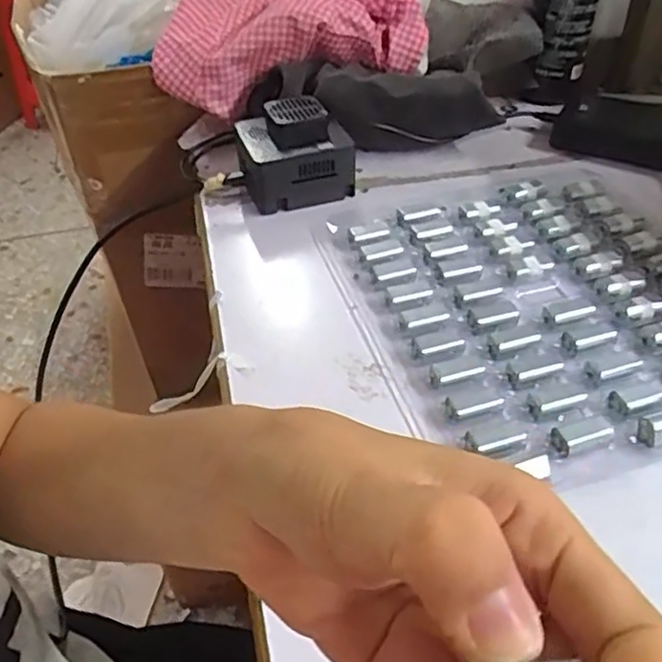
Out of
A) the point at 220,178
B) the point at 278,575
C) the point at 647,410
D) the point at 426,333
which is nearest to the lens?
the point at 278,575

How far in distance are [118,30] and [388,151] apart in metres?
0.276

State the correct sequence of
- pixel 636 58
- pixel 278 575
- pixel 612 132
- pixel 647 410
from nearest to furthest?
pixel 278 575, pixel 647 410, pixel 612 132, pixel 636 58

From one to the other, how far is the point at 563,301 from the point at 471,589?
328 millimetres

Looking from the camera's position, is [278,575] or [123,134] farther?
[123,134]

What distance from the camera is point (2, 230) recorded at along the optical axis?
177.3cm

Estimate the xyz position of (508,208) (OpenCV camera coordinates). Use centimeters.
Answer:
(13.1, -9.1, 48.7)

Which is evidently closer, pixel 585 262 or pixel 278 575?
pixel 278 575

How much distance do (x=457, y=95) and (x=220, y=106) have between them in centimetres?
19.9

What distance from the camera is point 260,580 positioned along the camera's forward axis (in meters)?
0.171

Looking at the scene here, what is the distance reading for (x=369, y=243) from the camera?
0.451 m

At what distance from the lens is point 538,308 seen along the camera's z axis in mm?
405

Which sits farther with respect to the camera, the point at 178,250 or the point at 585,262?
the point at 178,250

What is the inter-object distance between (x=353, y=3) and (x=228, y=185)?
0.195m

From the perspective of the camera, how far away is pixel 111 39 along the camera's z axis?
0.603m

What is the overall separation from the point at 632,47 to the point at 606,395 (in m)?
0.462

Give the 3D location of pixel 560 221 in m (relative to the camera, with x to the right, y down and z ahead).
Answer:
(0.160, -0.077, 0.463)

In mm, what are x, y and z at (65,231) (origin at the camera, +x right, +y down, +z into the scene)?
(-697, -260, 1736)

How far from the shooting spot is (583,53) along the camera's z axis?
1.970 feet

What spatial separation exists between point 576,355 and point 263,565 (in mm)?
261

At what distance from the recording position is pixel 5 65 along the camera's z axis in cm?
203.7

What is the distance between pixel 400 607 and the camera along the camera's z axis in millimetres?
161

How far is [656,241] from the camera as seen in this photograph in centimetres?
44.3
